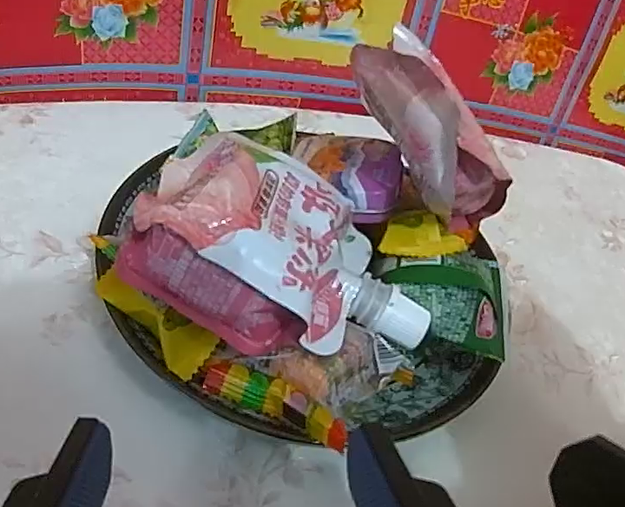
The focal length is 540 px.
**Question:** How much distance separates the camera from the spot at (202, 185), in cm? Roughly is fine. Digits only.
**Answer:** 16

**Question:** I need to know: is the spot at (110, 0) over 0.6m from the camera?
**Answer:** no

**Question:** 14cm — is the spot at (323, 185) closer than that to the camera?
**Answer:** no

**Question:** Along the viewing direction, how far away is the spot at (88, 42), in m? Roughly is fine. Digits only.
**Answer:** 0.30

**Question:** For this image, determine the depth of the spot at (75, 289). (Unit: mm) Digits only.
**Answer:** 198

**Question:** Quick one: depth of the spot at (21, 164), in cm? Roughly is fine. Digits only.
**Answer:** 25

